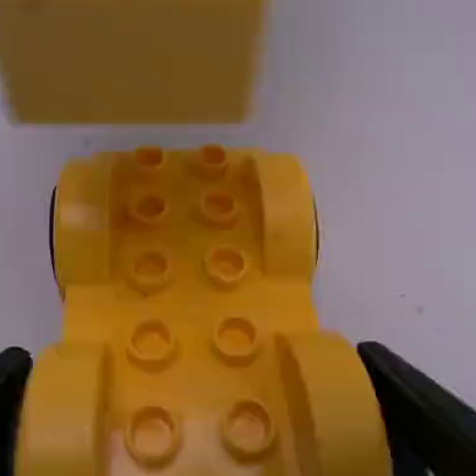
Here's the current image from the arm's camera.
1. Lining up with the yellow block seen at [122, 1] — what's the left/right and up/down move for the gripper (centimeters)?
left 1; up 7
